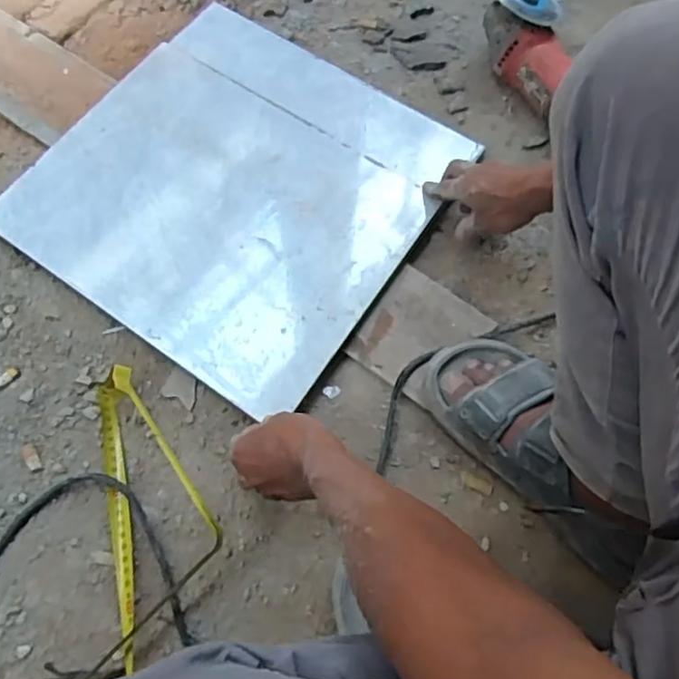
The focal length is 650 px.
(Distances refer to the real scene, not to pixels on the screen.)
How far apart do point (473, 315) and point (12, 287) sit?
0.484 m

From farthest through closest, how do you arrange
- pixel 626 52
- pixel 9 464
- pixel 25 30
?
1. pixel 25 30
2. pixel 9 464
3. pixel 626 52

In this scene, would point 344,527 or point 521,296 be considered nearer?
point 344,527

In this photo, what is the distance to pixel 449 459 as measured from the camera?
0.637 meters

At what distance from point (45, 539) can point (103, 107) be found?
0.459 m

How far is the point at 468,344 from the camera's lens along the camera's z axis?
0.639 metres

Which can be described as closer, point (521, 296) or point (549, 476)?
point (549, 476)

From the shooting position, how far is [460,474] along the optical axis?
0.634 m

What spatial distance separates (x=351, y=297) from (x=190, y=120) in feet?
0.925

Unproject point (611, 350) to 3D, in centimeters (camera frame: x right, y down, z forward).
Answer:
(15.6, 0.4, 38.2)

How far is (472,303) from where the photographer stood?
2.256 feet

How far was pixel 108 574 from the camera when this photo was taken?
59.5 cm

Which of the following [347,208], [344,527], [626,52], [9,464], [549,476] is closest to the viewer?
[626,52]

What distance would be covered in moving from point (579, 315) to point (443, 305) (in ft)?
1.001

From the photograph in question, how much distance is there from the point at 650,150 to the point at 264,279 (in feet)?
1.419

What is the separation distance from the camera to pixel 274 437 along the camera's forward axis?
20.39 inches

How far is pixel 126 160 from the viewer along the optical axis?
0.696 meters

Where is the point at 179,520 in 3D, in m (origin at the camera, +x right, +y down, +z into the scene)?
(-0.148, 0.163, 0.616)

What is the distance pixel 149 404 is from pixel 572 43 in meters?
0.670

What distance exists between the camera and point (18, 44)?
2.518 feet

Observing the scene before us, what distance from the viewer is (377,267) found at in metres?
0.671

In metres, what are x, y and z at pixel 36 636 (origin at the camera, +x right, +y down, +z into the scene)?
(-0.259, 0.250, 0.577)

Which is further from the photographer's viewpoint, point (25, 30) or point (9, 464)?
point (25, 30)
